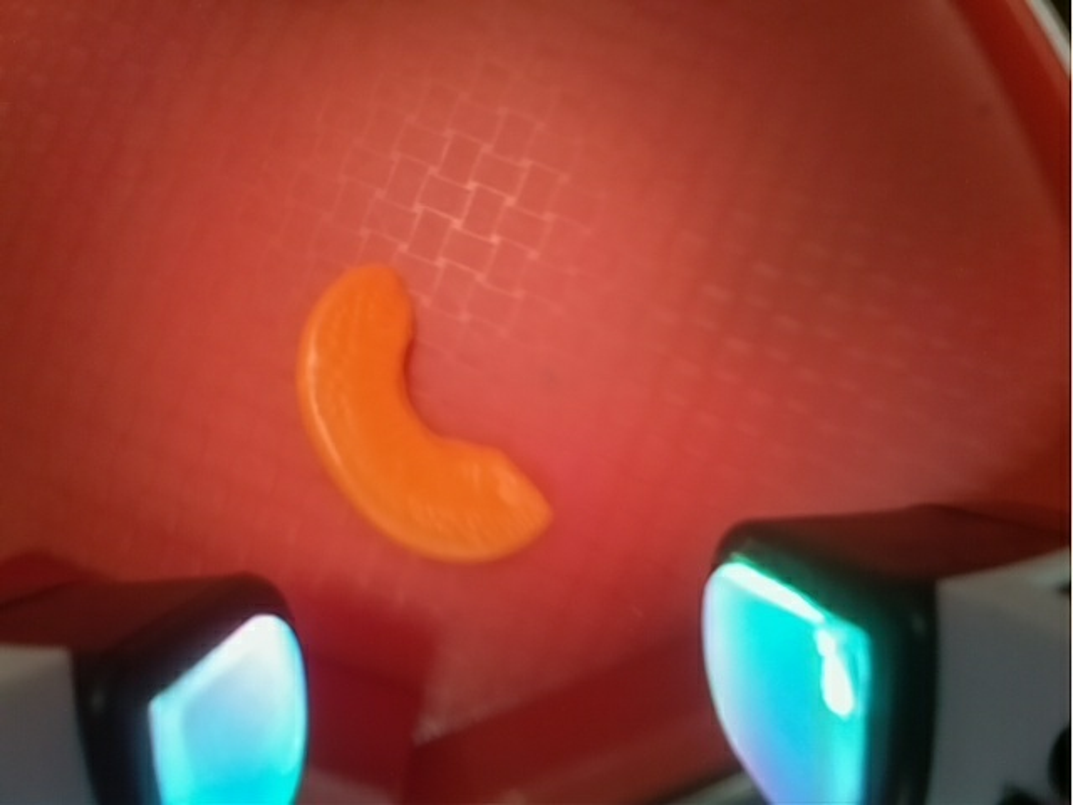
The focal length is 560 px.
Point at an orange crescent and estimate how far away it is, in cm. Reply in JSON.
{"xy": [406, 428], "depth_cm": 10.2}
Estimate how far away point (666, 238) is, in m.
0.111
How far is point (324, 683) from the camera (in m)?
0.106
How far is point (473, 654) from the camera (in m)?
0.111
